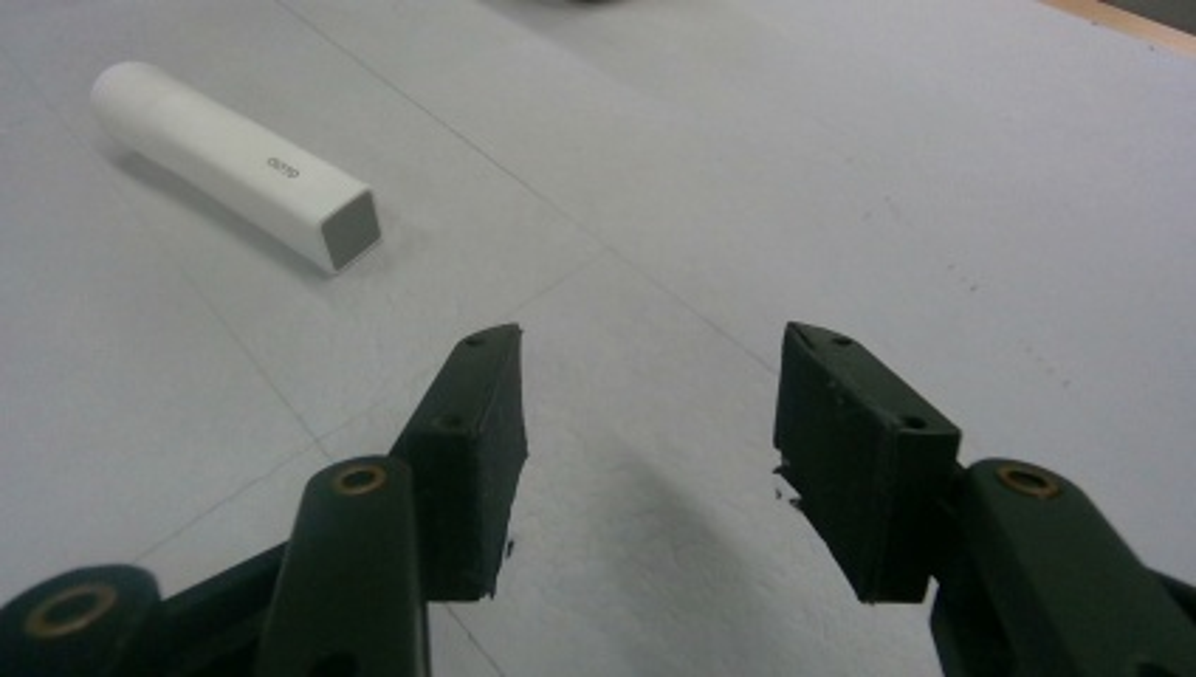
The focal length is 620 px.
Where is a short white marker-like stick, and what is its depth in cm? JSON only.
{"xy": [232, 162], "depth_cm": 15.7}
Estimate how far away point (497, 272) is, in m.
0.169
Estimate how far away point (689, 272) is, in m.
0.175
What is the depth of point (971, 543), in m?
0.063
